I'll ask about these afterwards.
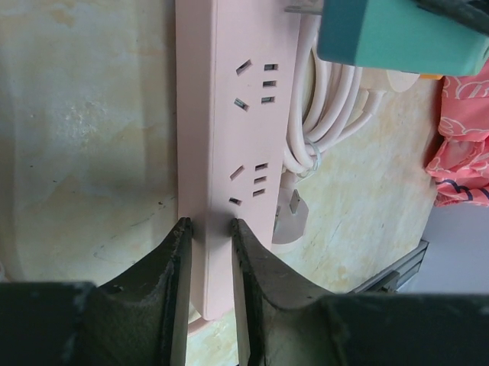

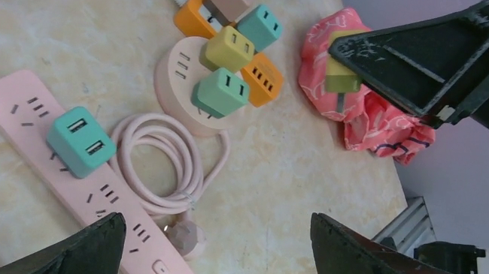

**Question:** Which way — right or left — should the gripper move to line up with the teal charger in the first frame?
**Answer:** right

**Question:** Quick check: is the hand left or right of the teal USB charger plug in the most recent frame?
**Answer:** right

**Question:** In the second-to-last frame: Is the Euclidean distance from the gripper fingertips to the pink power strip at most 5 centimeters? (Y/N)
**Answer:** N

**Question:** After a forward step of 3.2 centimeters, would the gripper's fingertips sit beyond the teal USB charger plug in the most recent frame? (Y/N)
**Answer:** N

